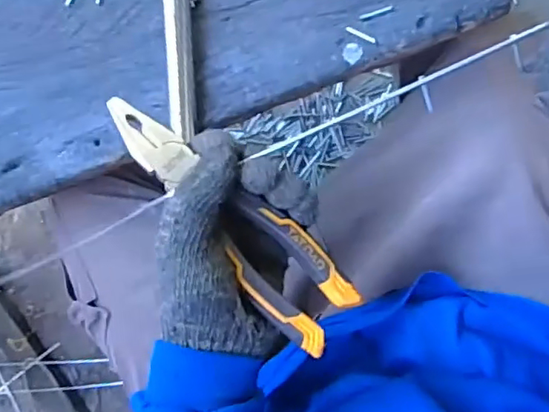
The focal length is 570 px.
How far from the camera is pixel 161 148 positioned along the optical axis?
349 millimetres

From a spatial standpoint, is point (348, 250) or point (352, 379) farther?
point (348, 250)

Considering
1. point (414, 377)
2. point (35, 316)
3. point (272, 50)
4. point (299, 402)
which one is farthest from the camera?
point (35, 316)

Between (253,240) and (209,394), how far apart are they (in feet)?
0.330

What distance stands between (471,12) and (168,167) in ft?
0.926

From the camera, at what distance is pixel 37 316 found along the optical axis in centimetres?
95.1

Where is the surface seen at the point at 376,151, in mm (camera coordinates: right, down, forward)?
(90, -48, 500)

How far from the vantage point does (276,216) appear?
0.352m

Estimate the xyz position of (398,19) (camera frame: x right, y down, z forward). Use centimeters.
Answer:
(10.2, -15.3, 46.4)

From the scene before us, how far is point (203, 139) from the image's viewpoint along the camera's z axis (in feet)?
1.124

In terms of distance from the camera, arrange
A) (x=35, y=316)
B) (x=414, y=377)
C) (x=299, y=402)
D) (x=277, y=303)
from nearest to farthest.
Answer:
(x=277, y=303), (x=414, y=377), (x=299, y=402), (x=35, y=316)

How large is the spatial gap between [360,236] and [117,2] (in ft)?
0.984

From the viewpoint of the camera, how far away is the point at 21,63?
1.698ft

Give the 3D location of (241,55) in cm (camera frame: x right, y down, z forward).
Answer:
(-2.8, -12.9, 48.6)

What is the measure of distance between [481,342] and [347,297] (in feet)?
0.410

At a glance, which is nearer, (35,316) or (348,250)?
(348,250)

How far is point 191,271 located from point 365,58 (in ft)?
0.841

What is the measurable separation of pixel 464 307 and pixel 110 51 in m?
0.369

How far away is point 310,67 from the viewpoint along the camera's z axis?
0.475 meters

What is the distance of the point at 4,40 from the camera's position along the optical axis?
20.44 inches

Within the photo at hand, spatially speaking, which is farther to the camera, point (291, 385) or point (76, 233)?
point (76, 233)

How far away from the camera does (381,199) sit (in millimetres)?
501

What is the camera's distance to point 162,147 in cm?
35.0
